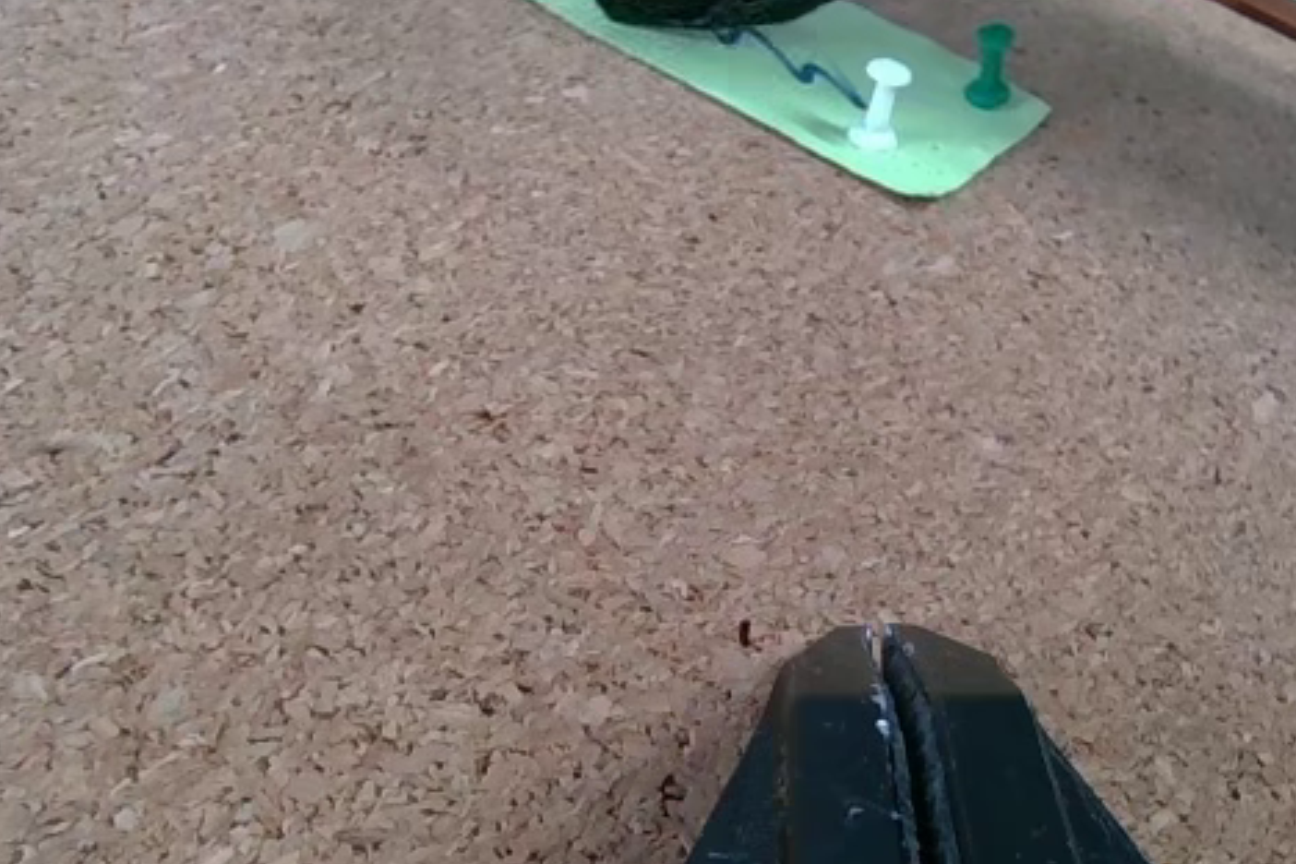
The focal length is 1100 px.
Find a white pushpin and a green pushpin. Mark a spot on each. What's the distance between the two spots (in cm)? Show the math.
White pushpin: at (876, 103), depth: about 17.1 cm
Green pushpin: at (992, 67), depth: about 18.7 cm
Offset in the image plane: about 2.5 cm
Depth offset = 18.7 - 17.1 = 1.6 cm
Total distance = sqrt(offset in the image plane^2 + depth offset^2) = sqrt(2.5^2 + 1.6^2) = 3.0 cm
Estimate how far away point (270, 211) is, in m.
0.136
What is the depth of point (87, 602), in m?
0.099
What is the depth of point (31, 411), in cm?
11.1
